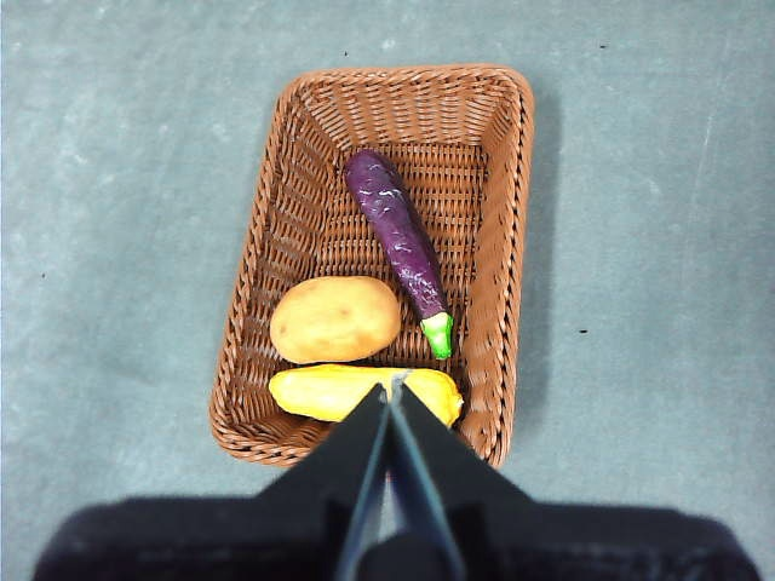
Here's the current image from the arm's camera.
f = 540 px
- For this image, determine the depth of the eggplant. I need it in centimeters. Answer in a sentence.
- Its depth is about 38.4 cm.
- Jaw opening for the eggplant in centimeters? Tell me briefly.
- 3.0 cm wide.
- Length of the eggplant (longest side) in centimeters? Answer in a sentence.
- It measures roughly 15.5 cm.
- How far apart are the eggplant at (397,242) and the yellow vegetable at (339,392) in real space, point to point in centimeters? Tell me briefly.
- Straight line: 11.1 cm.
